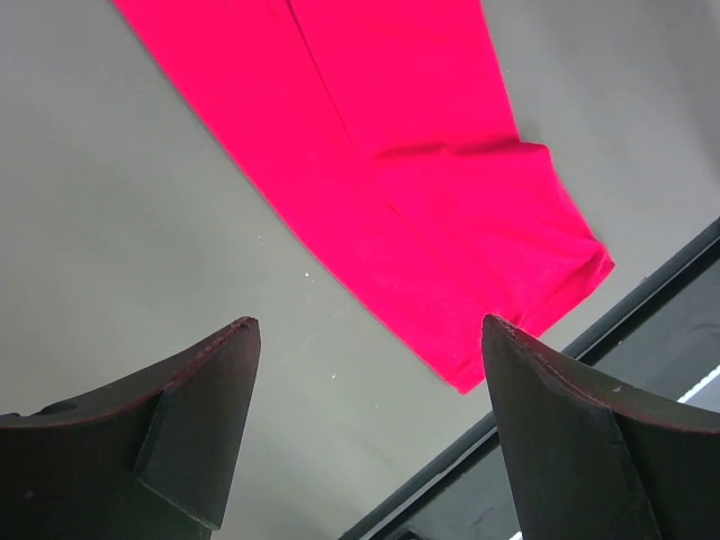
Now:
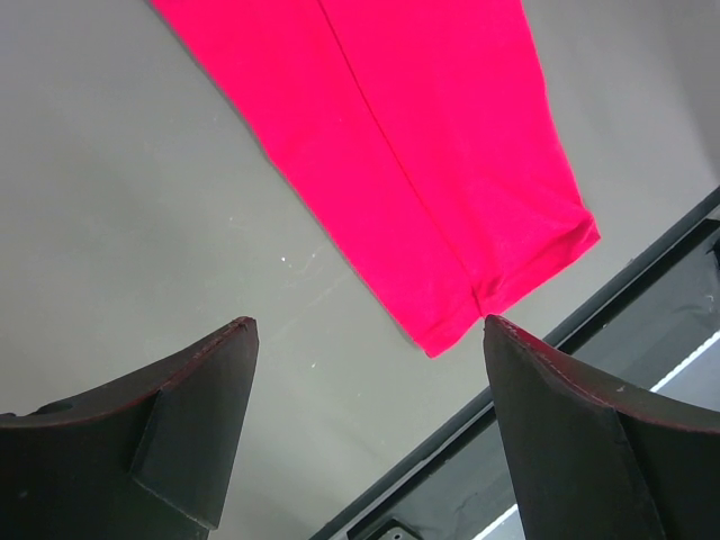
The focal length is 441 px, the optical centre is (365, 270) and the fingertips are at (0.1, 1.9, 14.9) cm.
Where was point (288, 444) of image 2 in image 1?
[308, 453]
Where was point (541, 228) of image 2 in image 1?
[555, 266]
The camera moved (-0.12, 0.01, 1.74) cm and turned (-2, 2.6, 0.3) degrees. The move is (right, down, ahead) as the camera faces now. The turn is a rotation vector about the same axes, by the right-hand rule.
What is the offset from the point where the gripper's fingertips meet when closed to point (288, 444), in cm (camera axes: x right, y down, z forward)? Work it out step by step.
Match in image 1: (308, 453)
Lens distortion: small
Without the rotation = (308, 453) rotated by (2, -2.6, -0.3) degrees = (289, 437)
Shift in y = 437 - 444 = -7 px, too small to triangulate
Depth by eye ≈ 37.2 cm
Right of the camera ≈ -6.6 cm
Down from the camera ≈ 14.8 cm
Offset = (right, down, depth) - fingertips = (-6.6, 14.8, 37.2) - (0.1, 1.9, 14.9) = (-6.7, 12.9, 22.3) cm
Is that point where the fingertips would close? no
